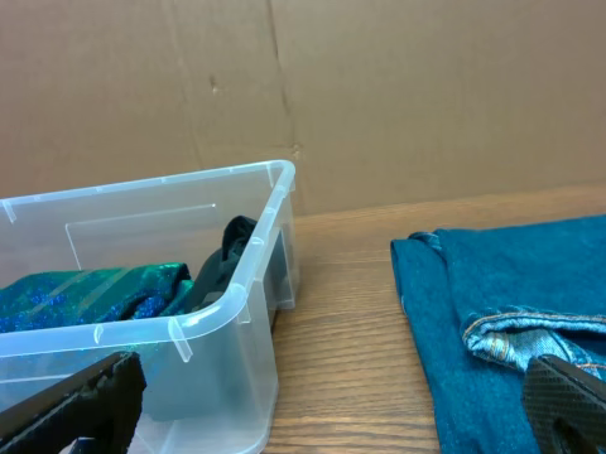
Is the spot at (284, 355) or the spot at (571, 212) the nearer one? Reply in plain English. Going with the spot at (284, 355).
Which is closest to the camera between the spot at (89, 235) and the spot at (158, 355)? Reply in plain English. It's the spot at (158, 355).
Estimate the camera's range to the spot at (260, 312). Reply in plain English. Its depth is about 293 millimetres.
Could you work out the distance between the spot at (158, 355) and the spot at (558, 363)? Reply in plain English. Estimated: 208 millimetres.
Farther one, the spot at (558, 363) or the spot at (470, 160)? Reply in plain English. The more distant is the spot at (470, 160).
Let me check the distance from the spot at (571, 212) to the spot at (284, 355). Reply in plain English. That's roughly 412 millimetres.
